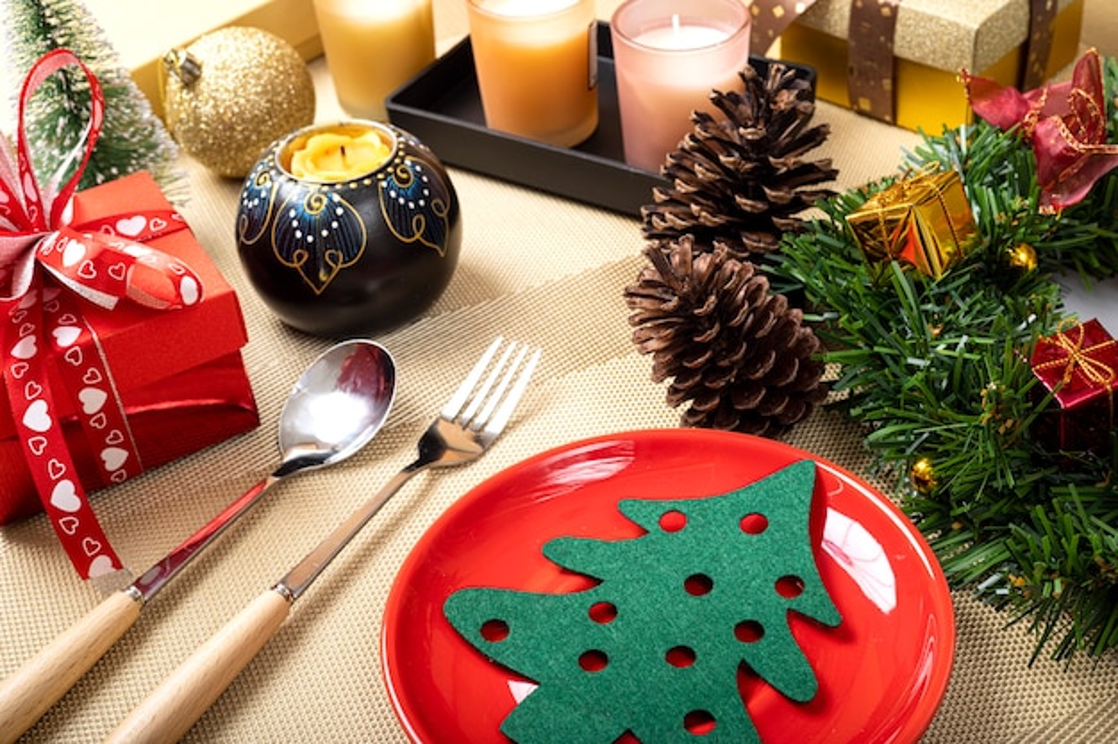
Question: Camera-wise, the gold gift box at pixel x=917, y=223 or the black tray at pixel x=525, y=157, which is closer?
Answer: The gold gift box

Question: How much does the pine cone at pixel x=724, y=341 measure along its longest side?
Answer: 3.3 in

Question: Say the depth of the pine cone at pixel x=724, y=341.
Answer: 28.1 in

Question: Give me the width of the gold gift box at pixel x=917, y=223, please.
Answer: 1.7 in

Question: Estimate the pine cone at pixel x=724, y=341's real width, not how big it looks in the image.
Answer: 2.1 in

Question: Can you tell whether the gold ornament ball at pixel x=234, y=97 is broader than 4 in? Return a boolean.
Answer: False

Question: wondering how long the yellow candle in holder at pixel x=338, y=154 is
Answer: 1.6 in

